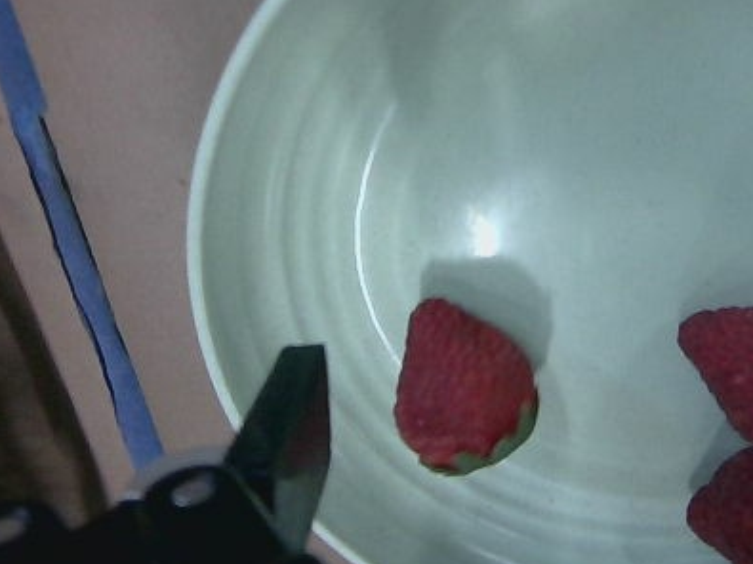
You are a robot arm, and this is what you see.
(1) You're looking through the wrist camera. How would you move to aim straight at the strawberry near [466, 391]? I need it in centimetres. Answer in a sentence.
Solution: Before approaching the strawberry near [466, 391], the arm must first move 1.8 centimetres to the left and 1.7 centimetres down.
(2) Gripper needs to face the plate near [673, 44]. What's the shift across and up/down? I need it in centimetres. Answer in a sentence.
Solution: Centering the claw on the plate near [673, 44] means moving it 2.3 centimetres to the right and 5.7 centimetres up.
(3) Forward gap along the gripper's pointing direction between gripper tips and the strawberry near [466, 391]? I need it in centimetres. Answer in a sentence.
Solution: Along the gripper's pointing direction, the strawberry near [466, 391] lies ahead of the fingertips by 2.9 centimetres.
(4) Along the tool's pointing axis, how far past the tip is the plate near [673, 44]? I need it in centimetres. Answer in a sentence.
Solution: Projected onto the approach axis, the distance from the fingertips to the plate near [673, 44] comes to 2.7 centimetres.
